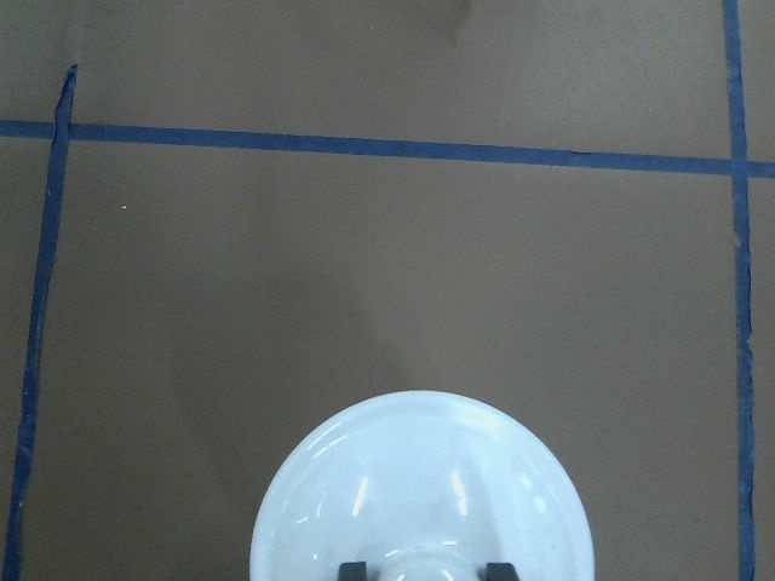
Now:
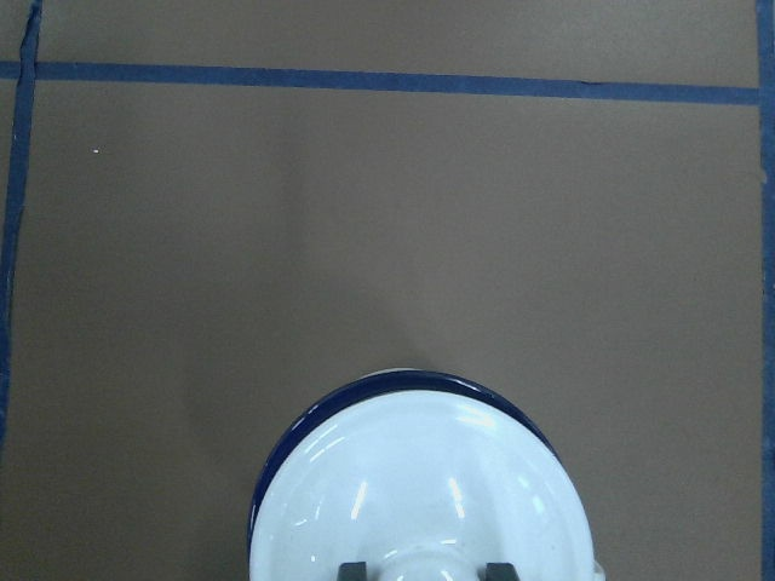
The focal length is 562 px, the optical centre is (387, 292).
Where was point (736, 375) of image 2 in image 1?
[713, 423]
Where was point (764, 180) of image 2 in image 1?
[738, 244]
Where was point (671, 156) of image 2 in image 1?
[653, 220]
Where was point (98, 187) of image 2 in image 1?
[125, 239]
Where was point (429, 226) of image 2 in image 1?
[431, 281]
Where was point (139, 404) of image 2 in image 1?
[158, 445]
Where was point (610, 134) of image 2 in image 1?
[598, 200]
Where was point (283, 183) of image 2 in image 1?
[298, 239]
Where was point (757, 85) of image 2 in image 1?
[730, 157]
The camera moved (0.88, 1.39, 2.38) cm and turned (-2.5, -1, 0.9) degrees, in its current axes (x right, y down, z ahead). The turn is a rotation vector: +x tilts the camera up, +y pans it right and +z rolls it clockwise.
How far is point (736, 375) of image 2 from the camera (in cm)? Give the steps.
Same point in image 1: (713, 423)
Lens distortion: small
Corrected for the turn = (713, 423) rotated by (2.5, 1, -0.9) degrees = (725, 393)
Parallax in y = 393 - 375 = 18 px
Pixels from centre = 393 - 292 = 101 px
Depth = (focal length * move down - pixels from centre * move ahead) / parallax = (562 * 1.39 - 101 * 2.38) / 18 = (781.18 - 240.38) / 18 = 540.8 / 18 = 30.0 cm
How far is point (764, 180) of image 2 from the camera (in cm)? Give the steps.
Same point in image 1: (738, 244)
Lens distortion: small
Corrected for the turn = (738, 244) rotated by (2.5, 1, -0.9) degrees = (753, 213)
Parallax in y = 213 - 180 = 33 px
Pixels from centre = 213 - 292 = -79 px
Depth = (focal length * move down - pixels from centre * move ahead) / parallax = (562 * 1.39 - (-79) * 2.38) / 33 = (781.18 - (-188.02)) / 33 = 969.2 / 33 = 29.4 cm
